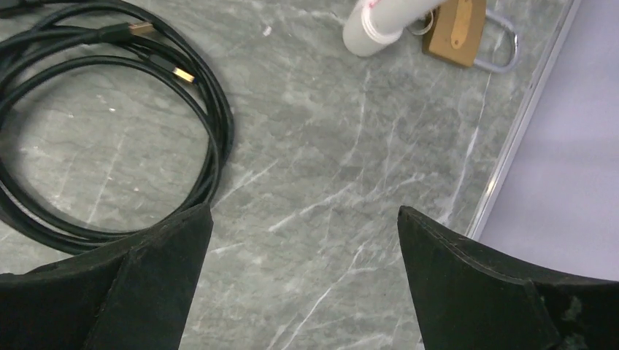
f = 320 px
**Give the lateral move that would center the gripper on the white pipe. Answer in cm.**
4.7 centimeters to the right

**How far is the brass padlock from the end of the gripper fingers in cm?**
22.6 centimeters

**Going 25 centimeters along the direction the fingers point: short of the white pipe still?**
no

